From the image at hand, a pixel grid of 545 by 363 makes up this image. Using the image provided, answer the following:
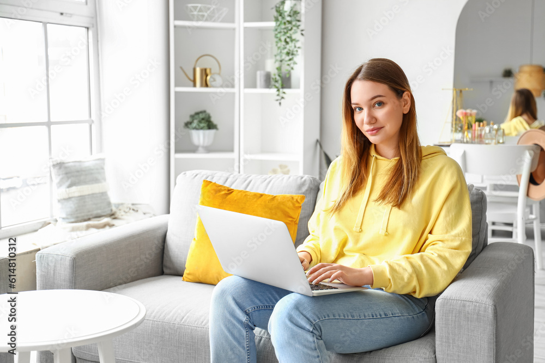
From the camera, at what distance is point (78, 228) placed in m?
2.75

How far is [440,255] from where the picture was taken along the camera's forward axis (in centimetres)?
145

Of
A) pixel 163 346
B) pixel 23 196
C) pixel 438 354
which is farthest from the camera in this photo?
pixel 23 196

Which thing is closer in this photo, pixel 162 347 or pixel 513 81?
pixel 162 347

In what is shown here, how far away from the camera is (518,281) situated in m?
1.60

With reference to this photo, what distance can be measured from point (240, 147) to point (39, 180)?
1308 mm

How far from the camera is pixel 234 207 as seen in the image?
2.02 metres

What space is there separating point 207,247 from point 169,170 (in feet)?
5.64

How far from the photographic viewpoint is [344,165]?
172 centimetres

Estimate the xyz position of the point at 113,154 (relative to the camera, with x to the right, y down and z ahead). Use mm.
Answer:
(-1017, -170, 3430)

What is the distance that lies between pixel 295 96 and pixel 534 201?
1.75 metres

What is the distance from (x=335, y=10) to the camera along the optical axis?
12.9 feet

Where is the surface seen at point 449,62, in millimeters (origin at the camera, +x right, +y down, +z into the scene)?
(1236, -830, 3756)

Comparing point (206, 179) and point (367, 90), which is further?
point (206, 179)

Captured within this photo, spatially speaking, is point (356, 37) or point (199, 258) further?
point (356, 37)

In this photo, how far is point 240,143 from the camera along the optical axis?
3.67 metres

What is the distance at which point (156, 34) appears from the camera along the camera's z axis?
3428mm

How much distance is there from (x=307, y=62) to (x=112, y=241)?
2.14m

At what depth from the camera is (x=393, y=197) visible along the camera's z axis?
61.3 inches

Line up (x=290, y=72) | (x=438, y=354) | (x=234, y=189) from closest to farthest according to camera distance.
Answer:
(x=438, y=354) < (x=234, y=189) < (x=290, y=72)

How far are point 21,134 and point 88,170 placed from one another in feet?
1.25

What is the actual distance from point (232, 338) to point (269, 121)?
2.61 metres

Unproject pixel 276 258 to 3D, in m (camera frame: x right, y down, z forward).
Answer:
(0.01, 0.20, 1.36)
